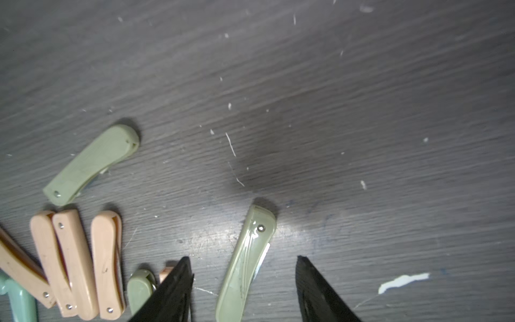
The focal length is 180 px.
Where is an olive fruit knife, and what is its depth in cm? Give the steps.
Location: (245, 264)
Edge pixels: (230, 261), (258, 271)
Apparent size = sqrt((258 - 230)^2 + (271 - 261)^2) = 30 px
True size: about 2.3 cm
Distance = focal length * true size / apparent size = 180 * 2.3 / 30 = 13.8 cm
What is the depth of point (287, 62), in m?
0.115
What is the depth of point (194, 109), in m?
0.130
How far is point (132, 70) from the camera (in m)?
0.133
